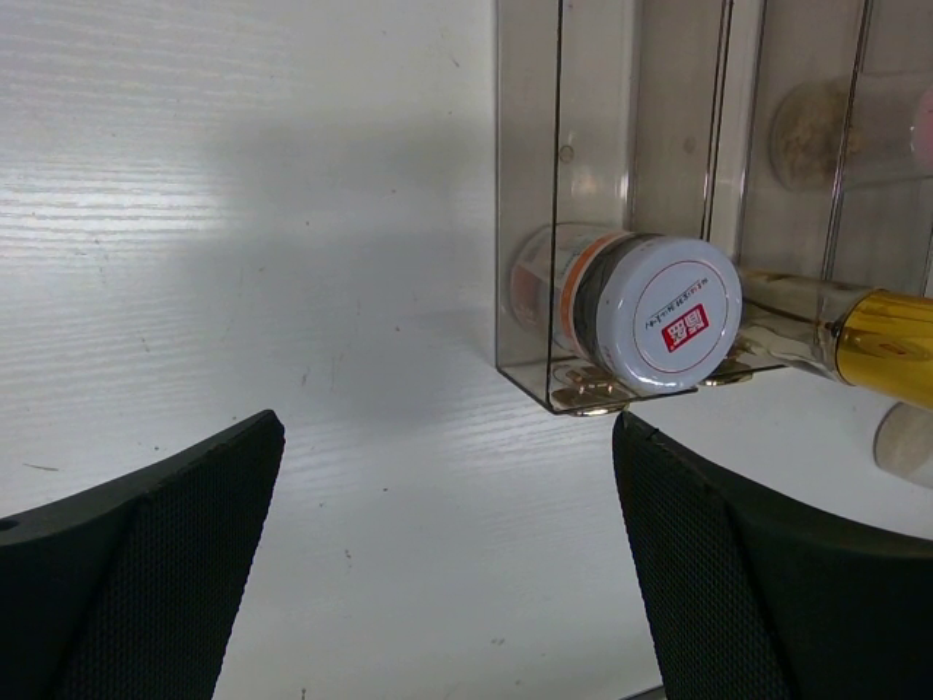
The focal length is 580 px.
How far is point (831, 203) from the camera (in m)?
0.361
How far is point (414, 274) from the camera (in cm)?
27.9
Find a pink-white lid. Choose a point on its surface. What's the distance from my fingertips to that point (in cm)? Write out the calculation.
Where the fingertips would meet: pixel (443, 419), depth ~ 14.9 cm
Pink-white lid: pixel (668, 312), depth ~ 21.7 cm
Ahead = object depth - fingertip depth = 21.7 - 14.9 = 6.8 cm
Right of the fingertips ~ 8.3 cm
Down from the fingertips ~ -3.3 cm
Total distance = sqrt(ahead**2 + right**2 + down**2) = sqrt(6.8**2 + 8.3**2 + (-3.3)**2) = 11.2 cm
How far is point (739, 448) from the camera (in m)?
0.387
